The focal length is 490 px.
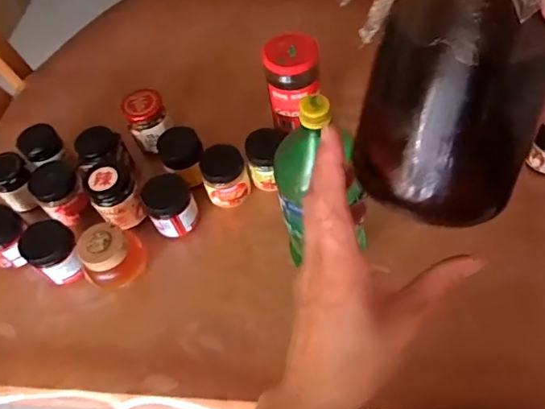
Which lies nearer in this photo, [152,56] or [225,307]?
[225,307]

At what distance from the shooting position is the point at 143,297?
2.406 ft

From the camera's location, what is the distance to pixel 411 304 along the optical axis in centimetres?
26.4

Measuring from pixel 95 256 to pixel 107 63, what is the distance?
0.501m

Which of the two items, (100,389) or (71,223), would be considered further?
(71,223)

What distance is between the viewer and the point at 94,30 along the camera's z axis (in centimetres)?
108.6

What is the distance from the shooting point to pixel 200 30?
3.281 feet

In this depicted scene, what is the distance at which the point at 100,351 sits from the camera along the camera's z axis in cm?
69.3

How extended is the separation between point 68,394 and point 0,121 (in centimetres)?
56.9

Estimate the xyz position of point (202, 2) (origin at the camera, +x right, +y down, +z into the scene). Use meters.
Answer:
(-0.149, -0.434, 1.048)

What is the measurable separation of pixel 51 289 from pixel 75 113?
355mm

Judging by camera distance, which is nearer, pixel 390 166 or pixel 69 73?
pixel 390 166

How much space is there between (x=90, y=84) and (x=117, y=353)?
0.546m

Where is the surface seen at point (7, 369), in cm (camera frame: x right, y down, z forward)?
(-34.1, 21.3, 68.8)

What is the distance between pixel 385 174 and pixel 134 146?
27.34 inches

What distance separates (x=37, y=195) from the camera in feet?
2.463

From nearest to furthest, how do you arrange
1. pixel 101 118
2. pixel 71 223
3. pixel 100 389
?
pixel 100 389, pixel 71 223, pixel 101 118

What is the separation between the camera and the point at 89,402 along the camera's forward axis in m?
0.670

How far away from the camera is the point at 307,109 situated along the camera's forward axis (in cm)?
44.6

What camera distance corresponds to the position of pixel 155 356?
679mm

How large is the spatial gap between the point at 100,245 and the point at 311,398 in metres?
0.473

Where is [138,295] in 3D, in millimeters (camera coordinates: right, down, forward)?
(-190, 128, 737)

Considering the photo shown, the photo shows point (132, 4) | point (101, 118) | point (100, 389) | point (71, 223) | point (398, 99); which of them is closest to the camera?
point (398, 99)
